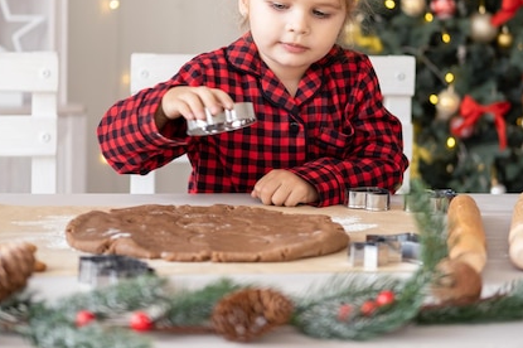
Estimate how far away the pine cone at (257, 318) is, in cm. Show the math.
Edge pixels: (215, 332), (287, 296)
Actual span across the line of sight ≈ 5.2 cm
Span in pixels = sqrt((287 - 215)^2 + (332 - 296)^2) = 80 px
Focal length ≈ 1090 px
Depth = focal length * actual span / span in pixels = 1090 * 5.2 / 80 = 70.8 cm
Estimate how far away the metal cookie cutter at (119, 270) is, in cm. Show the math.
Edge pixels: (78, 270), (154, 270)
Actual span across the line of sight ≈ 5.6 cm
Span in pixels = 154 - 78 = 76 px
Depth = focal length * actual span / span in pixels = 1090 * 5.6 / 76 = 80.3 cm
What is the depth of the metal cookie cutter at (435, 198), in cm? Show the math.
Edge pixels: (403, 197), (452, 200)
Actual span across the line of sight ≈ 5.3 cm
Span in pixels = sqrt((452 - 403)^2 + (200 - 197)^2) = 49 px
Depth = focal length * actual span / span in pixels = 1090 * 5.3 / 49 = 117.9 cm
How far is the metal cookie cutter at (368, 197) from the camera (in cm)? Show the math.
Edge pixels: (347, 197), (389, 200)
Actual span across the line of sight ≈ 4.9 cm
Span in pixels = sqrt((389 - 347)^2 + (200 - 197)^2) = 42 px
Depth = focal length * actual span / span in pixels = 1090 * 4.9 / 42 = 127.2 cm
